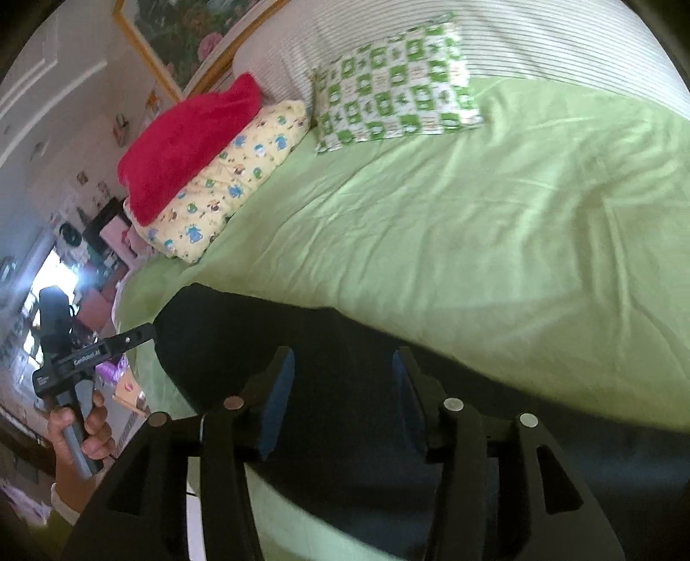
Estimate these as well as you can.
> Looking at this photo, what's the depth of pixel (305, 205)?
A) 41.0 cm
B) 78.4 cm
A)
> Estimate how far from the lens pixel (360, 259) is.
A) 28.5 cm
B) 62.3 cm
A)
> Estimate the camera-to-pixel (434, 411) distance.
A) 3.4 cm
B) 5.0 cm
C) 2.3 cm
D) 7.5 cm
D)
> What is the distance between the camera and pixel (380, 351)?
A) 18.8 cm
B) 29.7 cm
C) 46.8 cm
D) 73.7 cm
A)
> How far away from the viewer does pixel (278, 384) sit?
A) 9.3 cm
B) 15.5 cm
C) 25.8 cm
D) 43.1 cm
A)
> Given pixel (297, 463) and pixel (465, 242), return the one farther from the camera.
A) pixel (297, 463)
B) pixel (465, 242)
B)
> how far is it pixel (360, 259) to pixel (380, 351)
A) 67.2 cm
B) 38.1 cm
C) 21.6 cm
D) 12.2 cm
D)
